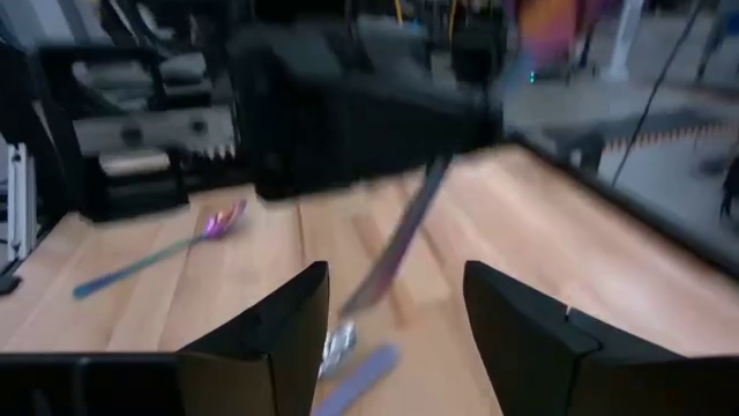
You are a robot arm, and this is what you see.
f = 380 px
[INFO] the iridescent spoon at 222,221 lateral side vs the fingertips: left
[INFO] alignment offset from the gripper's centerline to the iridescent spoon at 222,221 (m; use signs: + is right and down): [-0.195, 0.124]
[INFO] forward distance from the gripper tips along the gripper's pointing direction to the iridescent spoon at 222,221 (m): 0.344
